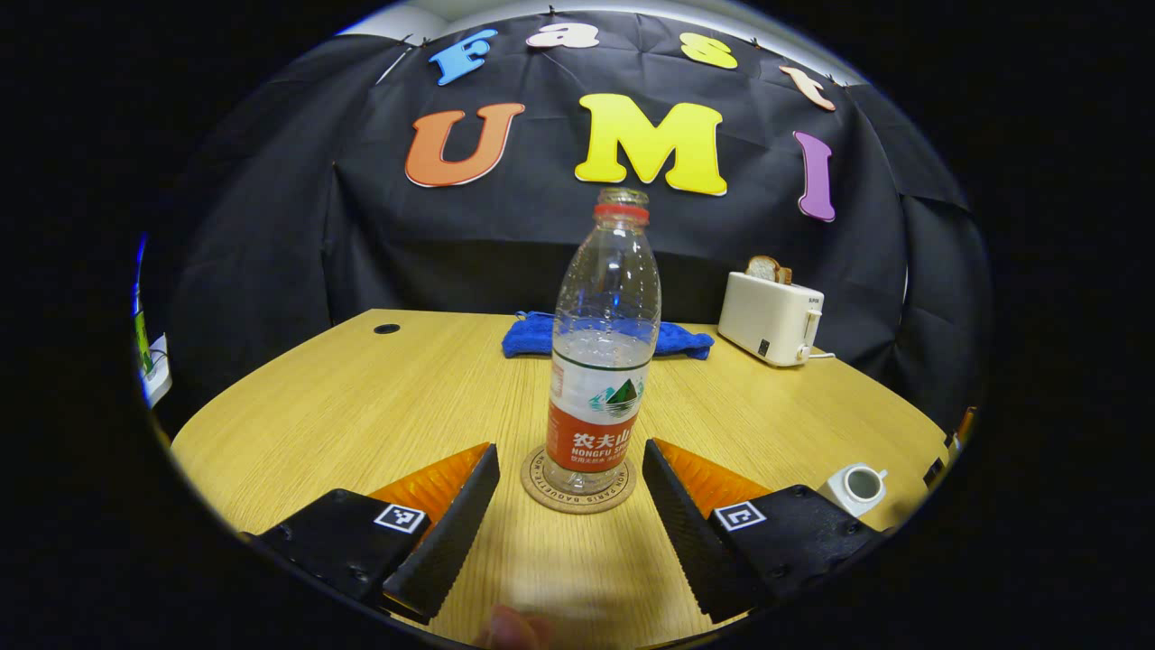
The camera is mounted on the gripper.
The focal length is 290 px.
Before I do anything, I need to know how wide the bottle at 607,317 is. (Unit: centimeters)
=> 5cm
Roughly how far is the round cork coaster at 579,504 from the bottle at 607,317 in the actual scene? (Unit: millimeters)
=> 145mm
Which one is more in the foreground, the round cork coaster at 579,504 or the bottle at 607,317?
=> the bottle
